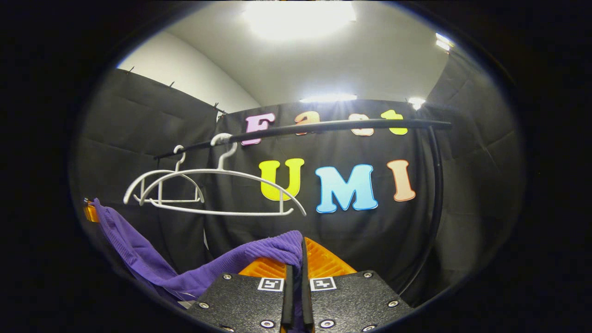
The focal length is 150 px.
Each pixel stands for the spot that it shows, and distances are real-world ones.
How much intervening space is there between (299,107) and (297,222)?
37.72 inches

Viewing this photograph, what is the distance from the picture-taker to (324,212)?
77.9cm

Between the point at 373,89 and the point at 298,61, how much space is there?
1.546 metres

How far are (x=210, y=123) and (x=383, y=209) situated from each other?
5.105ft

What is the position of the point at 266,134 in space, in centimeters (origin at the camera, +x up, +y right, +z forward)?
(7.4, -5.6, 26.5)

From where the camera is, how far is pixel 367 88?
2197mm

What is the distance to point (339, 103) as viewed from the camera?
1.052 m

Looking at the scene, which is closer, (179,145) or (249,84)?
(179,145)

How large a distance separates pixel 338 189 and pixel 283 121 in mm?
692

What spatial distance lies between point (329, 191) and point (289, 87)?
2.547 m

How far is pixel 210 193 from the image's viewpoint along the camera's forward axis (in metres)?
0.987

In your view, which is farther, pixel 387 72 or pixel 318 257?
pixel 387 72

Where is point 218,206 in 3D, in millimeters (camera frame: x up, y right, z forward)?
(-303, -567, 937)

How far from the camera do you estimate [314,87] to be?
241.6 centimetres

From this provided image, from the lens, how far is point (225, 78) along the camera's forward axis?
1907 mm

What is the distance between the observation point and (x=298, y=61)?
1.736m

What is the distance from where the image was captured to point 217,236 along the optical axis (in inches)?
33.89

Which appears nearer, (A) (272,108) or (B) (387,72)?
(A) (272,108)

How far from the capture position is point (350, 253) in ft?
2.154

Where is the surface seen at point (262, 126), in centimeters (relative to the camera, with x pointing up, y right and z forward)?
(38.7, -26.4, 108.6)

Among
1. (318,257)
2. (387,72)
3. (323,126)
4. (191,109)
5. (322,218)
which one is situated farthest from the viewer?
(387,72)

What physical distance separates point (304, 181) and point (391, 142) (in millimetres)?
660

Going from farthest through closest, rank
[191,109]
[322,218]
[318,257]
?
1. [191,109]
2. [322,218]
3. [318,257]
